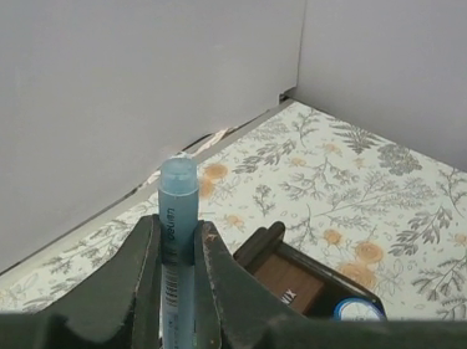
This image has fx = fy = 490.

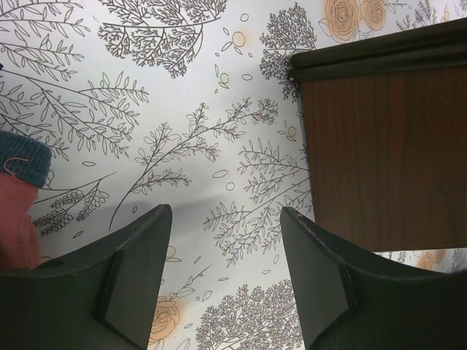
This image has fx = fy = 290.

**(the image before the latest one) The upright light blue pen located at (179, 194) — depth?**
Its depth is about 137 mm.

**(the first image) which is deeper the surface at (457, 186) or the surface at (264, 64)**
I'd go with the surface at (264, 64).

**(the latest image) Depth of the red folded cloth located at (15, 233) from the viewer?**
Close to 108 mm.

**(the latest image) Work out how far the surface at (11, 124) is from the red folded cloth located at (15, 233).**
Somewhere around 49 mm.

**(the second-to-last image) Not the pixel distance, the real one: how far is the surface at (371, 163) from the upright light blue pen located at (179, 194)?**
About 535 mm, straight-line.

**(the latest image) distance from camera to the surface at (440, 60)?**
122 mm, roughly.

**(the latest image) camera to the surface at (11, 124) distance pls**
I'd say 124 mm.

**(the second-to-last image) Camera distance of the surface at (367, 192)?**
The camera is 589 mm from the surface at (367, 192).

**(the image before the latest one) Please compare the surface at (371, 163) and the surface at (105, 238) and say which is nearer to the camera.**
Going with the surface at (105, 238).

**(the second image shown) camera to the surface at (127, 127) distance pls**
Around 148 mm.

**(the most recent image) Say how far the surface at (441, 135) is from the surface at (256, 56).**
I get 111 mm.

